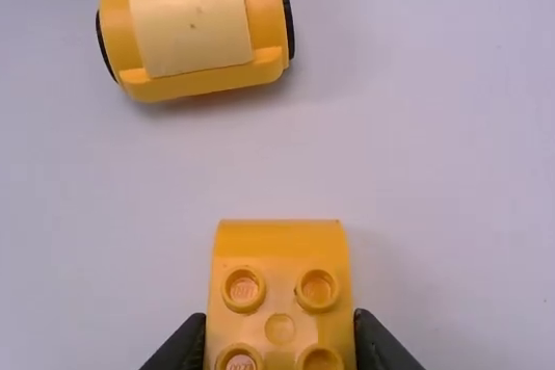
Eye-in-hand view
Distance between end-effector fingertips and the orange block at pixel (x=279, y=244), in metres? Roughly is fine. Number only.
0.02
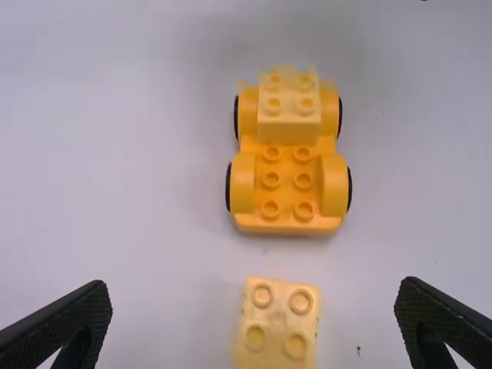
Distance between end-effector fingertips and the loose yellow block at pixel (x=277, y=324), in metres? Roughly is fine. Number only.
0.03
